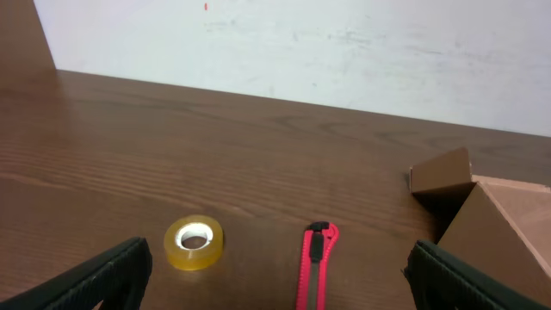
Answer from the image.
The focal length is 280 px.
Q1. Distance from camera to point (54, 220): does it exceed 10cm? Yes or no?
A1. yes

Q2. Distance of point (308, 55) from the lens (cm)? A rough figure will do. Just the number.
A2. 55

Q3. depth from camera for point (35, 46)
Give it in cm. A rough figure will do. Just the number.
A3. 60

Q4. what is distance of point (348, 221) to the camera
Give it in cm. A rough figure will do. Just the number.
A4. 34

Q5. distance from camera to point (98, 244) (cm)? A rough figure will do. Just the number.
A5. 28

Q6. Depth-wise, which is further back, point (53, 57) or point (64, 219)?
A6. point (53, 57)

